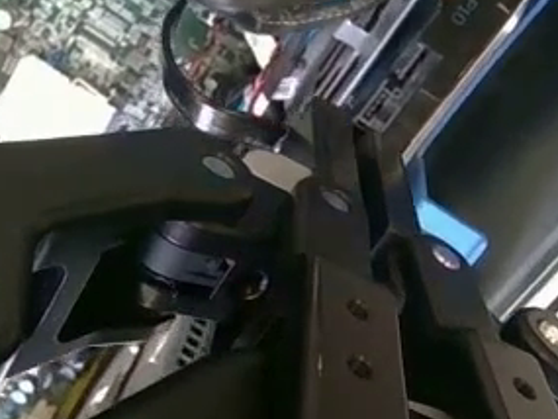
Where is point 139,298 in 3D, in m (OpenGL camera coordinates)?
(-0.019, -0.012, -0.110)

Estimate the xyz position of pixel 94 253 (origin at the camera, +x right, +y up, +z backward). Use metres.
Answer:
(-0.023, -0.005, -0.098)

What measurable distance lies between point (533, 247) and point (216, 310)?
13.0 cm

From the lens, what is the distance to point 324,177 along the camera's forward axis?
0.13 metres

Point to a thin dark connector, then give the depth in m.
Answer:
(369, 104), 0.194 m

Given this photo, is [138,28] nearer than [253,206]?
No

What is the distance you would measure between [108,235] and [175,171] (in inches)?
0.57

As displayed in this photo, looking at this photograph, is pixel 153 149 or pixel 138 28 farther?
pixel 138 28

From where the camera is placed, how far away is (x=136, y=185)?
10.0cm

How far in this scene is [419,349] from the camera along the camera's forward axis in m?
0.11

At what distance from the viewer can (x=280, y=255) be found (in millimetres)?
108

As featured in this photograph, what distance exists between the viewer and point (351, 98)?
19.8cm

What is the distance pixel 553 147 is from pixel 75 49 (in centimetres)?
20.5

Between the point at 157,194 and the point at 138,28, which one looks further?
the point at 138,28

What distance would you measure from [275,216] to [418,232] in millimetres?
29

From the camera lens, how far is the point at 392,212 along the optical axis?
13.4cm

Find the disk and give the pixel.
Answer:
[476, 120]

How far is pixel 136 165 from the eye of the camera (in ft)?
0.34

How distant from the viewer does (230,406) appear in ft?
0.27
